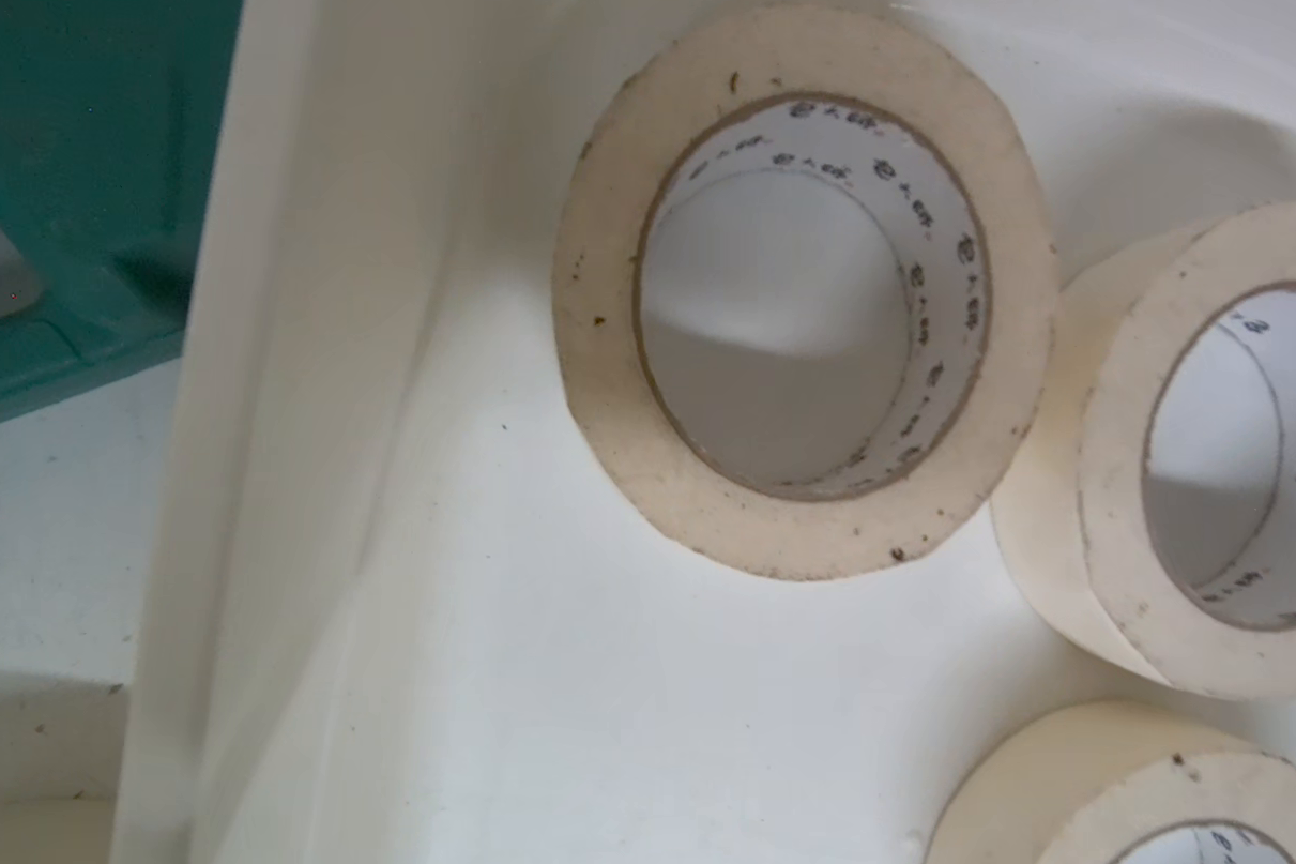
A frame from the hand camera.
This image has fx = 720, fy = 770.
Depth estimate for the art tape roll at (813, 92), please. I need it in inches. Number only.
6.0
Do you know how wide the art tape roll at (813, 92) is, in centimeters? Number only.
11.2
